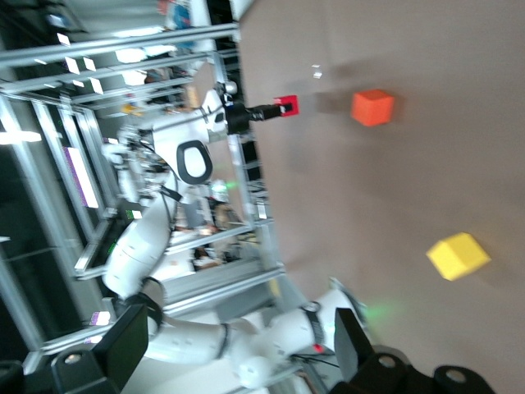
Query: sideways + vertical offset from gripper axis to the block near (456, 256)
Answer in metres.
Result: You'd move 0.304m to the right and 0.064m down.
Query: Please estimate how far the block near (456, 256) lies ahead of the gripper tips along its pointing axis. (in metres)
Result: I'd say 0.304m.
